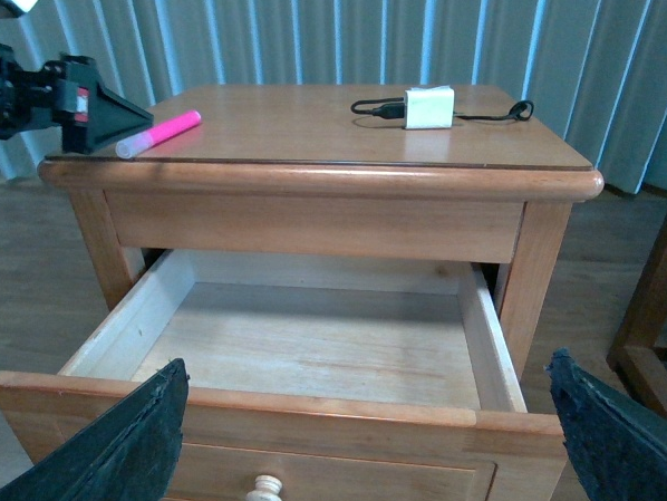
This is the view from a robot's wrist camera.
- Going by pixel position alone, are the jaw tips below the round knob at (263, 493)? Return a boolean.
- False.
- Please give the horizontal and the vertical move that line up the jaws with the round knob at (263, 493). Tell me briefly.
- The offset is 1.9 in to the left and 8.1 in down.
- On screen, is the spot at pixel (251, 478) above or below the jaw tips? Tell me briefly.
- The spot at pixel (251, 478) appears below the jaw tips in the 2D image.
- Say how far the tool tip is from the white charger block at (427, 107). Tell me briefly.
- My estimate: 16.2 in.
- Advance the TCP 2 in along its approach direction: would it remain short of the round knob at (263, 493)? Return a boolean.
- true
